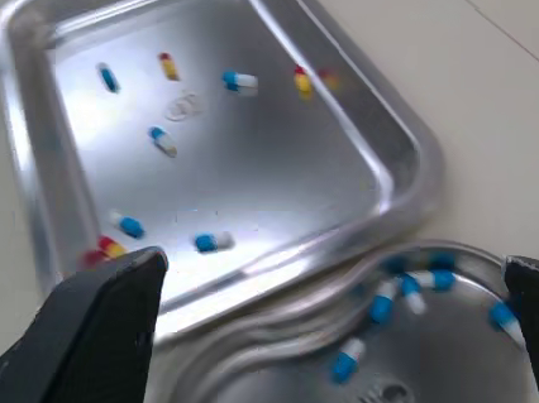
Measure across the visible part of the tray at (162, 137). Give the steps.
Actual size: about 21.2 cm
Opposite edges: (25, 200), (356, 50)
Size in the image = sqrt((356 - 25)^2 + (200 - 50)^2) = 363 px
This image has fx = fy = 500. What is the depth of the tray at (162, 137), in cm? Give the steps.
Distance from the camera = focal length * actual size / size in the image = 500 * 21.2 / 363 = 29.2 cm
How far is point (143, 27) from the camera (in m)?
0.371
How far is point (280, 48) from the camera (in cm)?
34.8
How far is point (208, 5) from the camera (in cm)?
37.9
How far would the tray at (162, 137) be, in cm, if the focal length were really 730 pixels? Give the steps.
Distance from the camera = focal length * actual size / size in the image = 730 * 21.2 / 363 = 42.6 cm
